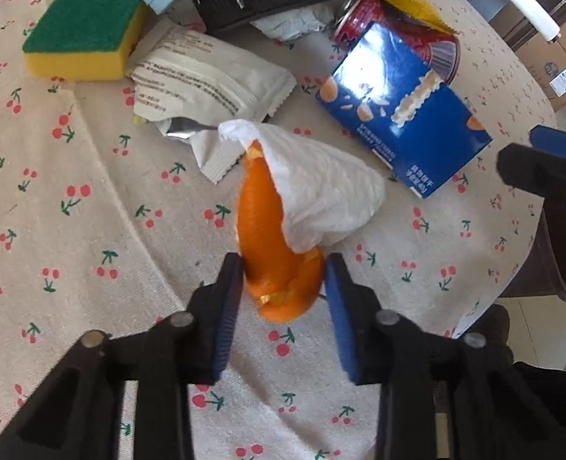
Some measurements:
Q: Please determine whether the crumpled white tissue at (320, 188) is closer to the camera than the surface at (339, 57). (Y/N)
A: Y
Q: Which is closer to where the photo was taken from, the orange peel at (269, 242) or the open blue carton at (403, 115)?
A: orange peel
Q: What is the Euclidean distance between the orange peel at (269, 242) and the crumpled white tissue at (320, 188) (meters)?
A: 0.027
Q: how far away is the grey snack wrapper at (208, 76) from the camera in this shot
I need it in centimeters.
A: 13.1
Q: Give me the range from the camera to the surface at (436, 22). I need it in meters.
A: 0.141
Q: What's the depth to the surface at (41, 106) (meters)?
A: 0.117
